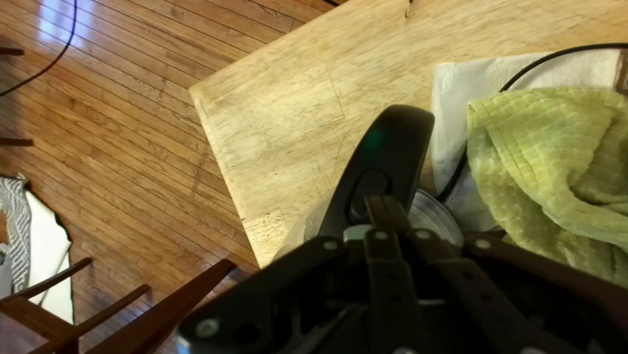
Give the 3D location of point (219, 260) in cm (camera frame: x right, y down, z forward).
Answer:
(-42.3, 37.3, 162.5)

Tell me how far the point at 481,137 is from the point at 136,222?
1778mm

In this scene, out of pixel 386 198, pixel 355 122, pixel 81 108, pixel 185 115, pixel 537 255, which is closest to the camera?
pixel 537 255

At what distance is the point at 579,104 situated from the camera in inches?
11.15

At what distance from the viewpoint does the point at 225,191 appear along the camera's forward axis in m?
1.54

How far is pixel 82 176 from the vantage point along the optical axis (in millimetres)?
1832

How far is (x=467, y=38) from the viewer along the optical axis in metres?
0.33

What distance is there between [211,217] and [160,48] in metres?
0.74

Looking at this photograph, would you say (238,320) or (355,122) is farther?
(355,122)

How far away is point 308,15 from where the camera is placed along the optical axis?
4.204ft

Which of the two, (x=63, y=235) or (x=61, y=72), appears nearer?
(x=61, y=72)

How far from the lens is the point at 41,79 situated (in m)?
1.81

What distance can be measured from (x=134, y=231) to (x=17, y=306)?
1.688ft

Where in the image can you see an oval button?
(371, 182)

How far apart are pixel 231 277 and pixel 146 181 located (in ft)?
1.97

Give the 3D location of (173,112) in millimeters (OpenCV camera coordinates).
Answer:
(-603, -277, 1565)

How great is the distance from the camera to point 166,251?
1.73 metres

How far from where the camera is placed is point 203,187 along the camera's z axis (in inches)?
62.19
